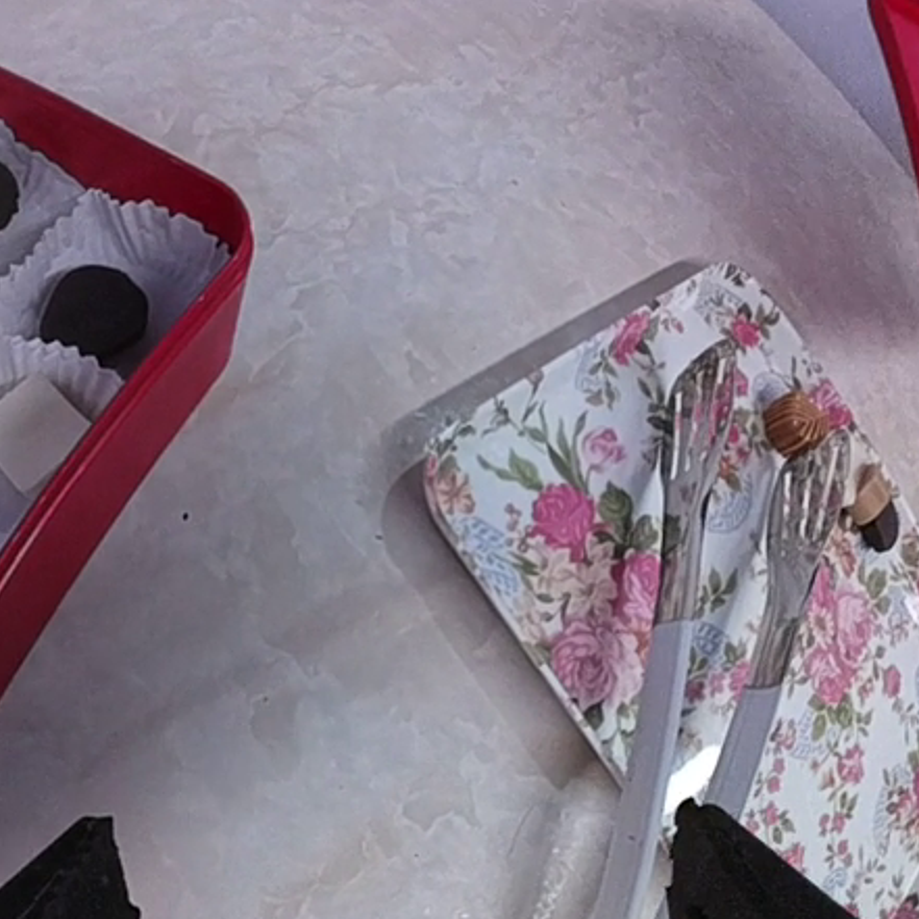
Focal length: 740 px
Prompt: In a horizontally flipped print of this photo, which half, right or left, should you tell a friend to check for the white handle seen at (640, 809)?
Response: left

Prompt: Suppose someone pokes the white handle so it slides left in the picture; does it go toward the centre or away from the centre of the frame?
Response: toward the centre

